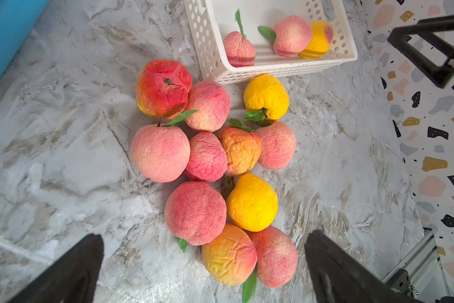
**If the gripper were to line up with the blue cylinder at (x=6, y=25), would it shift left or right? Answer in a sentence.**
In this image, the blue cylinder at (x=6, y=25) sits on the gripper's left.

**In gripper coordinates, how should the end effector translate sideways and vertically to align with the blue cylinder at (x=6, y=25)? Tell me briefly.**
Shift 199 millimetres to the left and 77 millimetres up.

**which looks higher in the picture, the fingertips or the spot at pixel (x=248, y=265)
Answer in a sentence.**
The fingertips are higher in the picture.

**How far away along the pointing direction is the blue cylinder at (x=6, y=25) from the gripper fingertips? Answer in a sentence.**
In the pointing direction, the distance still to close between the jaws and the blue cylinder at (x=6, y=25) is 168 millimetres.

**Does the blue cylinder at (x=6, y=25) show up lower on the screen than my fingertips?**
No.

